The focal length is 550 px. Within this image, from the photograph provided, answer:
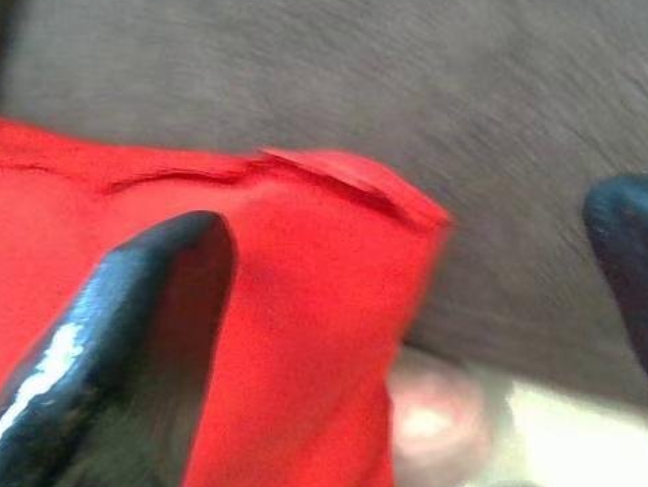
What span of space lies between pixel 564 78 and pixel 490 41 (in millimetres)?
25

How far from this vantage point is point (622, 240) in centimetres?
8.5

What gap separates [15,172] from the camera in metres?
0.194

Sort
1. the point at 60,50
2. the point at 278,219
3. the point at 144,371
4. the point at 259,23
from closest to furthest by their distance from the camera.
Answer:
the point at 144,371
the point at 278,219
the point at 259,23
the point at 60,50

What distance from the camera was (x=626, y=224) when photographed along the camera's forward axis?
84mm

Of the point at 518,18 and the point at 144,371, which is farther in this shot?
the point at 518,18

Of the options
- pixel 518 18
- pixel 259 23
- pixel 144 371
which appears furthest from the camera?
pixel 259 23

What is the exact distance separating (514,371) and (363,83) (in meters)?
0.111

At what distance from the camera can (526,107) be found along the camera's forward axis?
6.10 inches

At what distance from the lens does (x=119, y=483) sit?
65 millimetres

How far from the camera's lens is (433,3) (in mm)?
169

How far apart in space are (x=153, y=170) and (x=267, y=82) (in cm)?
5.0

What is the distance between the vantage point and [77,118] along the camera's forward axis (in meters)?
0.226

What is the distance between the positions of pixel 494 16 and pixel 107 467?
155mm

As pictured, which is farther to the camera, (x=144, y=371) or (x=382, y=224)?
(x=382, y=224)

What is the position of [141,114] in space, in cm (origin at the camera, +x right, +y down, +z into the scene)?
(-7.0, -5.0, 21.3)

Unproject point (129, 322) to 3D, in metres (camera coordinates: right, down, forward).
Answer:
(-0.023, 0.009, 0.065)

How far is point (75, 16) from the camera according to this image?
0.761ft

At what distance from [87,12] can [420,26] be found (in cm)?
14.4

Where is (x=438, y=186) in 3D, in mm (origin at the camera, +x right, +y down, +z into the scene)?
(35, -17, 163)

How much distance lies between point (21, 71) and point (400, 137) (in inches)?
6.87

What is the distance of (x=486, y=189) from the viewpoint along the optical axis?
0.159 m

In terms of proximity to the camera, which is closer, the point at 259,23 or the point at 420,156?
the point at 420,156
